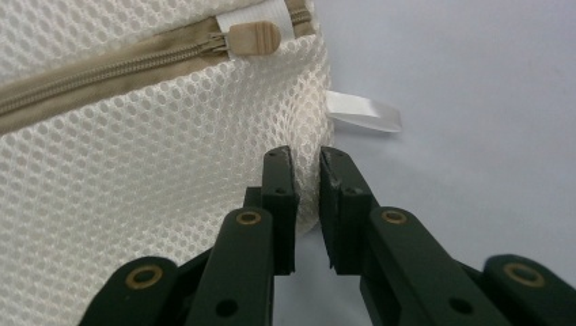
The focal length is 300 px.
The camera depth at the tan zipper at pixel (109, 67) is 0.109 metres.
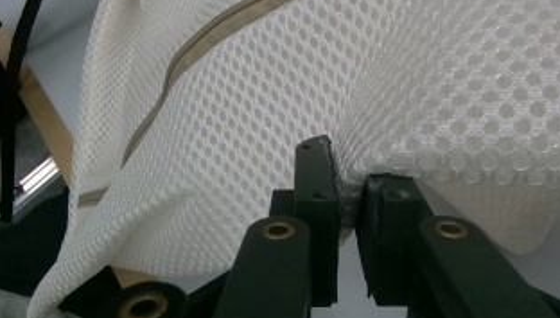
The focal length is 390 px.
The camera depth at the spot at pixel (293, 284) is 0.059 metres.
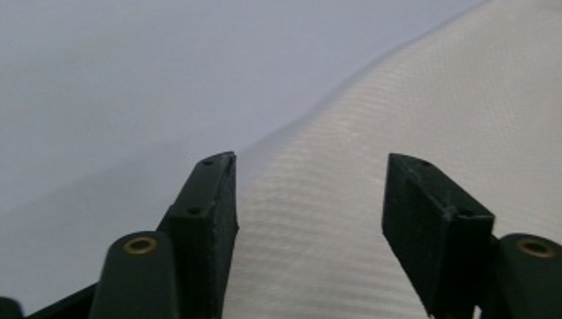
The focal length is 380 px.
The camera depth at the white fabric at pixel (445, 100) is 0.200 metres.
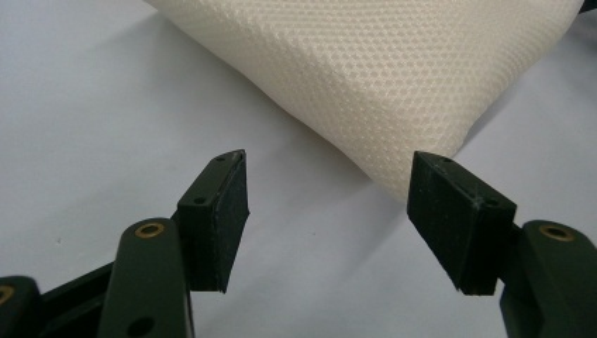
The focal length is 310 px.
The camera depth at the cloth at pixel (379, 78) is 0.154 metres.
